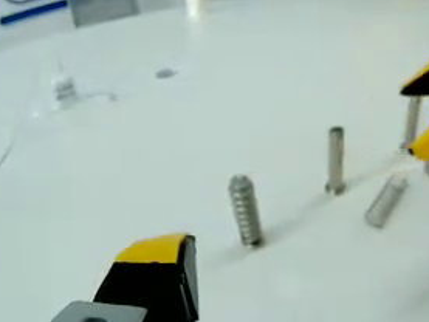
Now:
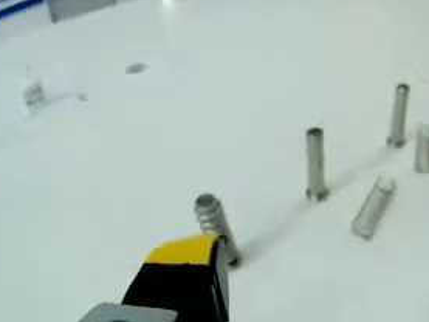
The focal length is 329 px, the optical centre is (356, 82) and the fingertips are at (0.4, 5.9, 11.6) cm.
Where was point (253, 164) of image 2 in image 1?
[276, 160]
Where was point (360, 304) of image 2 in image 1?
[370, 284]
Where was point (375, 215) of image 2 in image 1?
[387, 208]
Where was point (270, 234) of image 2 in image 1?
[290, 221]
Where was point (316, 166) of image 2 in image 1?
[336, 161]
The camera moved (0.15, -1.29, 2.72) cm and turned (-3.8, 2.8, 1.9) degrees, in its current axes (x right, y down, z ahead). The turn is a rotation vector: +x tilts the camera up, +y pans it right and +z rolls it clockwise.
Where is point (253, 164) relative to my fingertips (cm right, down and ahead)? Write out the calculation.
In image 1: (276, 160)
Lens distortion: too large to triangulate
Depth by eye ≈ 25.6 cm
Right of the camera ≈ -8.5 cm
Down from the camera ≈ 6.8 cm
From the fingertips = (right, down, depth) − fingertips = (-8.5, 6.8, 25.6) − (0.4, 5.9, 11.6) = (-8.9, 0.9, 14.0) cm
Between the fingers? no
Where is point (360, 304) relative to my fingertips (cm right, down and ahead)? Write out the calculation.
In image 1: (370, 284)
Lens distortion: too large to triangulate
Depth by eye ≈ 15.5 cm
Right of the camera ≈ 0.2 cm
Down from the camera ≈ 12.5 cm
From the fingertips = (right, down, depth) − fingertips = (0.2, 12.5, 15.5) − (0.4, 5.9, 11.6) = (-0.2, 6.6, 3.9) cm
Between the fingers? no
